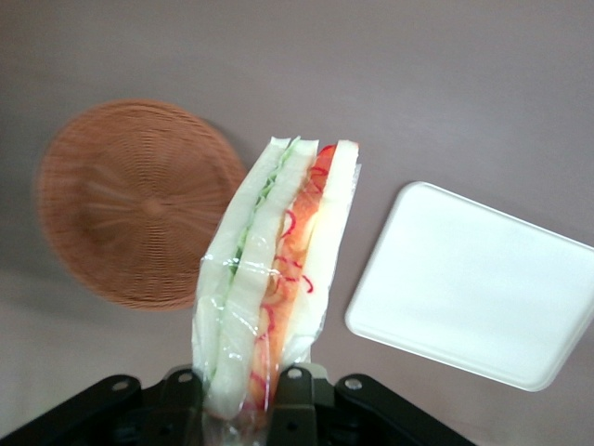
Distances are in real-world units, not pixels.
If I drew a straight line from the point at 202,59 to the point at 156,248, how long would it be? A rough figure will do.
Straight line: 28 cm.
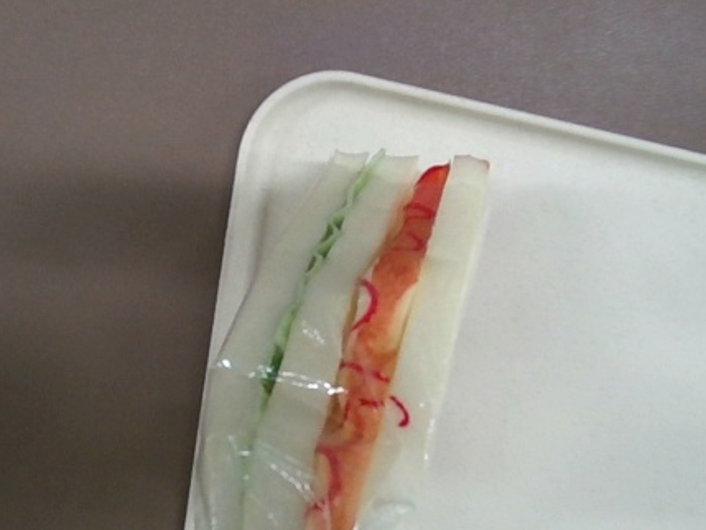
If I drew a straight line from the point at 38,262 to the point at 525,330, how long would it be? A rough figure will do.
Straight line: 19 cm.
